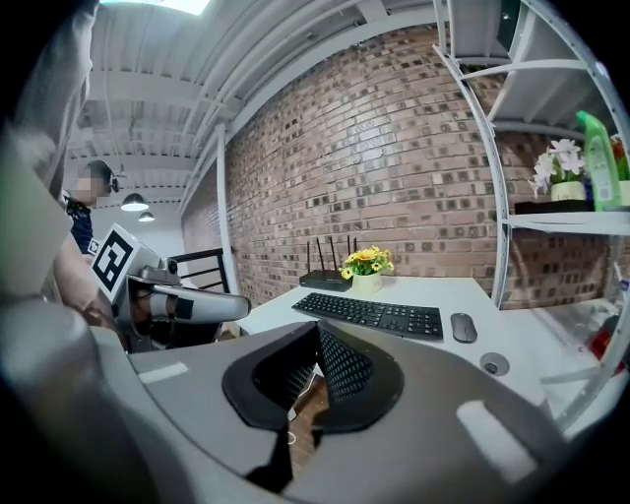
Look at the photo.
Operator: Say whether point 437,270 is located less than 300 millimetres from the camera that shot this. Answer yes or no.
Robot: no
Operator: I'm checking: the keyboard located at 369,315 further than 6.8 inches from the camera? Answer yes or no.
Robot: yes
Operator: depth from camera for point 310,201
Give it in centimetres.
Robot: 94.5 centimetres
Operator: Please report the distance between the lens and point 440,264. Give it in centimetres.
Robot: 56.8 centimetres
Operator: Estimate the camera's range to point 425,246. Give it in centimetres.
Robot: 60.2 centimetres
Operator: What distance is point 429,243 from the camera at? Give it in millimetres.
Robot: 589 millimetres
